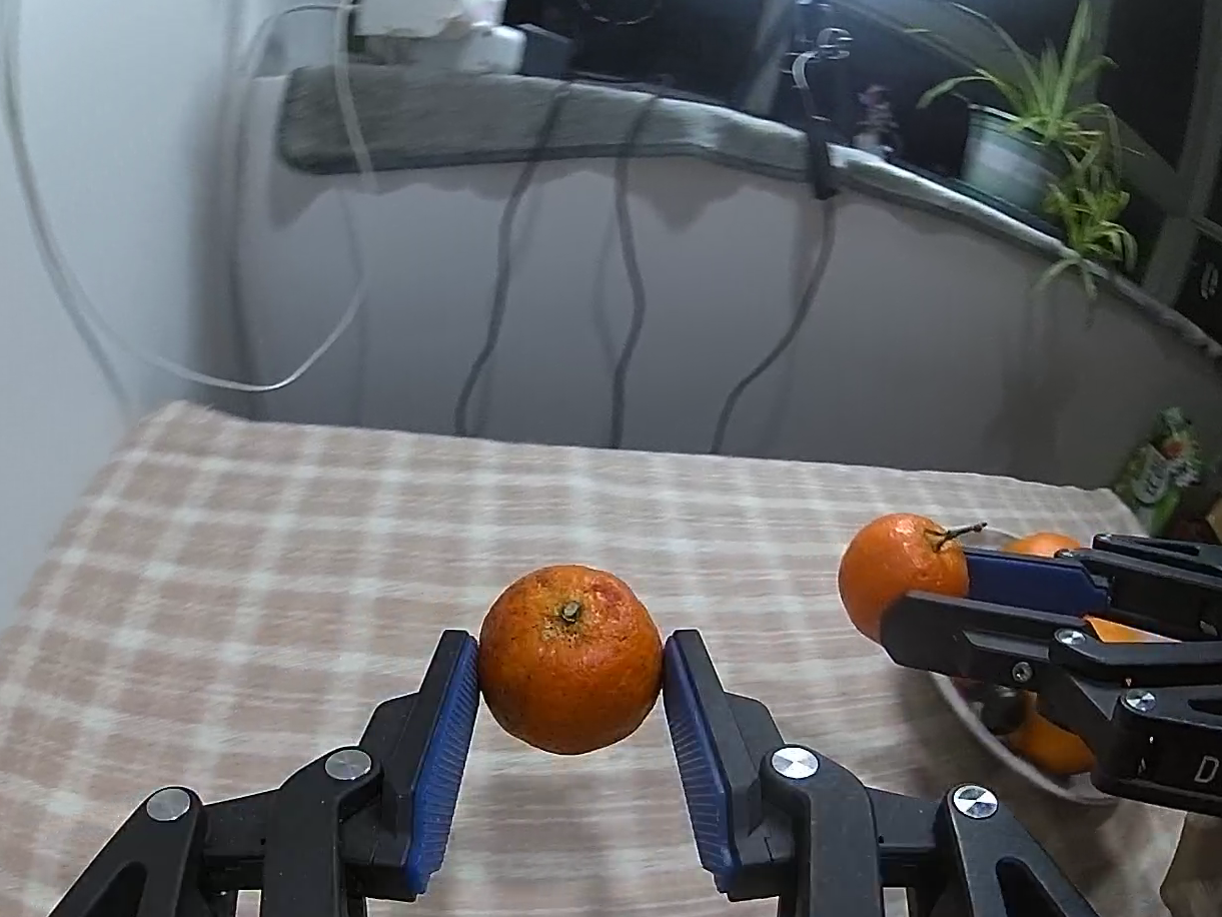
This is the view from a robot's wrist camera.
Q1. width of the mandarin at (x=570, y=672)?
A1. ~3.5 centimetres

Q2. how far the potted plant at (x=1034, y=125) from the grey-covered sill at (x=583, y=114)
A2. ~48.7 centimetres

Q3. Of the mandarin at (x=570, y=672) and the checked tablecloth at (x=282, y=545), which is a longer way from the camera?
A3. the checked tablecloth

